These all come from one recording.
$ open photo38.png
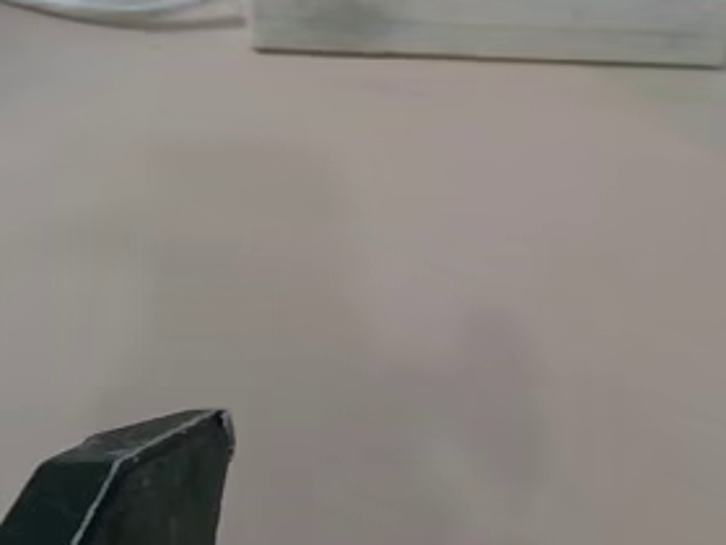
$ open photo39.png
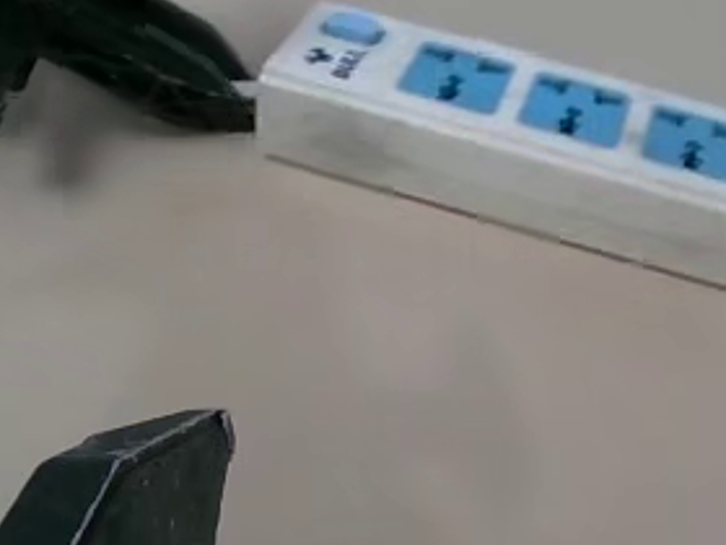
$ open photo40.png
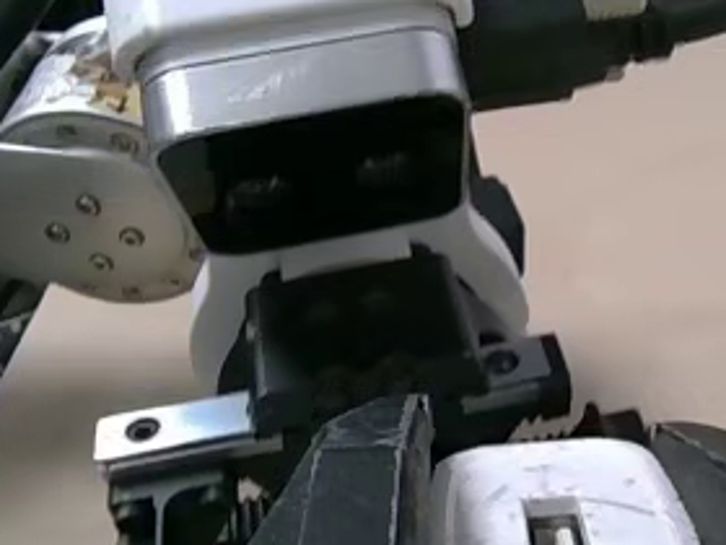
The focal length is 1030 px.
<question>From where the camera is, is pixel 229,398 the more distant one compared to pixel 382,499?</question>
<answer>yes</answer>
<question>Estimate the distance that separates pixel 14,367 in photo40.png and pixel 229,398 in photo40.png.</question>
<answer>about 18.5 cm</answer>
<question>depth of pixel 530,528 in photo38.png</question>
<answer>about 24.0 cm</answer>
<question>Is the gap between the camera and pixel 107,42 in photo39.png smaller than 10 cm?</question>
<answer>no</answer>
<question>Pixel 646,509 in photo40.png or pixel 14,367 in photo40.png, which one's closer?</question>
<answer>pixel 646,509 in photo40.png</answer>
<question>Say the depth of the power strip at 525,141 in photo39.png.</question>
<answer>about 33.4 cm</answer>
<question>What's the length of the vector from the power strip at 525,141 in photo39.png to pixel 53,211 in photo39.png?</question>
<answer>about 15.2 cm</answer>
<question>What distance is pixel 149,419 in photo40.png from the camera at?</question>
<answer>about 16.7 cm</answer>
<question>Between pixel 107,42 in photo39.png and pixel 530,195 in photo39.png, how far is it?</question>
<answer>about 14.9 cm</answer>
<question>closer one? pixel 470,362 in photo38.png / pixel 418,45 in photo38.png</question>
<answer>pixel 470,362 in photo38.png</answer>
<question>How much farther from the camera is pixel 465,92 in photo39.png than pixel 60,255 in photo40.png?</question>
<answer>9.3 cm</answer>
